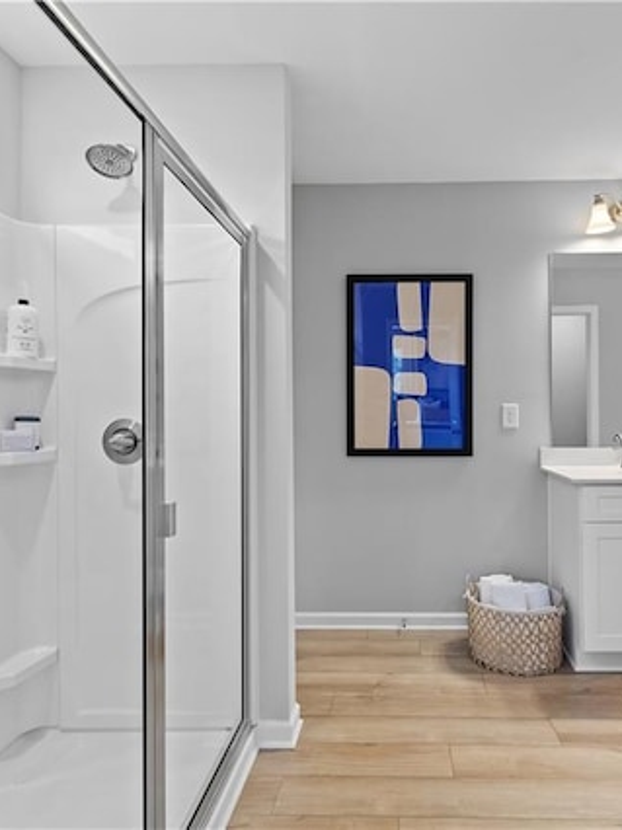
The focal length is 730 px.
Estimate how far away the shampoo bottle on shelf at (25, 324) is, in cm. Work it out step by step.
Edges: (23, 297), (23, 358)
Real span ≈ 11.3 cm
Span in pixels = 358 - 297 = 61 px
Distance = focal length × real span / span in pixels = 730 × 11.3 / 61 = 135.2 cm
